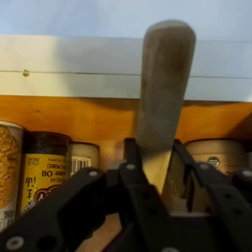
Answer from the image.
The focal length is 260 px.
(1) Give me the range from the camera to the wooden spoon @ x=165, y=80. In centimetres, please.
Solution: 12.5 cm
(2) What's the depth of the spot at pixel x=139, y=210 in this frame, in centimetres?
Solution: 8.9 cm
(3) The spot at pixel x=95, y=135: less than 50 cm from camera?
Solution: yes
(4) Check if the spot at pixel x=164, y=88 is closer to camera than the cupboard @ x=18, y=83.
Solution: yes
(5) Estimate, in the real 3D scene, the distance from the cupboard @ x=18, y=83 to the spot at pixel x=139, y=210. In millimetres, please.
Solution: 142 mm
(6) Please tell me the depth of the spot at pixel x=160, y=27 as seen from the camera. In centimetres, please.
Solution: 11.0 cm
